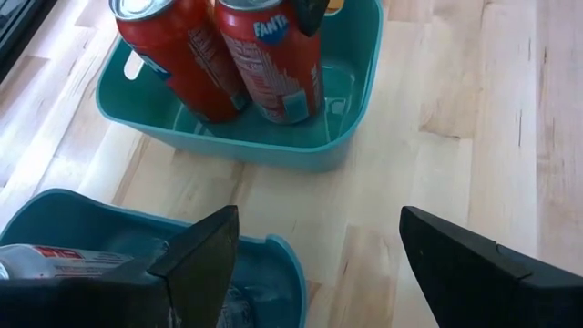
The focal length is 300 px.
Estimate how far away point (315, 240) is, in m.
0.235
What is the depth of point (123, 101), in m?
0.242
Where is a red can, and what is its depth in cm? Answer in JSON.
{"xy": [276, 54], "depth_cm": 18.1}
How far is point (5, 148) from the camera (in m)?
0.321
